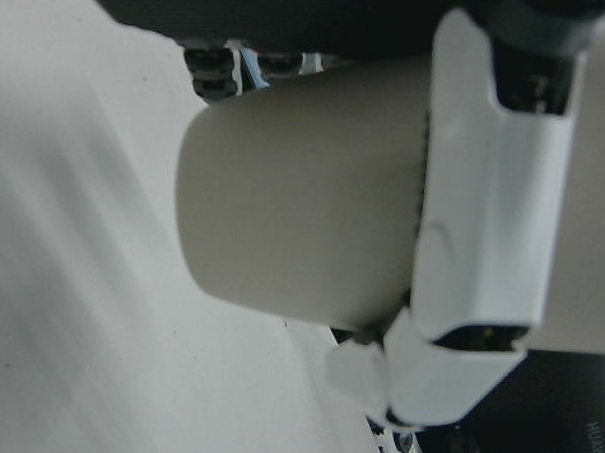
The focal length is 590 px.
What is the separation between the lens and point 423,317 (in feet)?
0.286

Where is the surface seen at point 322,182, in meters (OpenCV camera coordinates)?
(0.004, -0.008, 0.107)

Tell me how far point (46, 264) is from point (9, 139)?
0.051m

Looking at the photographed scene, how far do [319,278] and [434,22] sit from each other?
5.0cm

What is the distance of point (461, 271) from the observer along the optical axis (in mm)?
80

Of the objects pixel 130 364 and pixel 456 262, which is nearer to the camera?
pixel 456 262

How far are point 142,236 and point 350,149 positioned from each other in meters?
0.226

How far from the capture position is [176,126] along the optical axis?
0.400m

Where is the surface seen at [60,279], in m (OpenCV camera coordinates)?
(-0.097, 0.021, 0.234)

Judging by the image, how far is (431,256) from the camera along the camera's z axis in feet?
0.277

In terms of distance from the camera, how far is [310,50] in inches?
3.94

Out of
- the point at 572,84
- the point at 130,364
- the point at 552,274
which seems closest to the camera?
the point at 572,84

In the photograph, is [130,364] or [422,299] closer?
[422,299]

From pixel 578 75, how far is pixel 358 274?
51mm

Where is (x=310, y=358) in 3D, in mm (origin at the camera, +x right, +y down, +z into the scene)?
(7, 123, 558)

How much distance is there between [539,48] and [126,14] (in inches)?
2.35

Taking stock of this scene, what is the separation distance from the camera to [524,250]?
7.8cm

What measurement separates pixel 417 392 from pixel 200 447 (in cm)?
23.7

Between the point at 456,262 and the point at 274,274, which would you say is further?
the point at 274,274

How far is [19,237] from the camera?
0.713ft

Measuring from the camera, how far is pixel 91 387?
23.4 cm

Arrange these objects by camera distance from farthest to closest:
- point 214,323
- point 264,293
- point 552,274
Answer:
point 214,323, point 264,293, point 552,274

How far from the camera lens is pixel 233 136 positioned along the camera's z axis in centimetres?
11.8
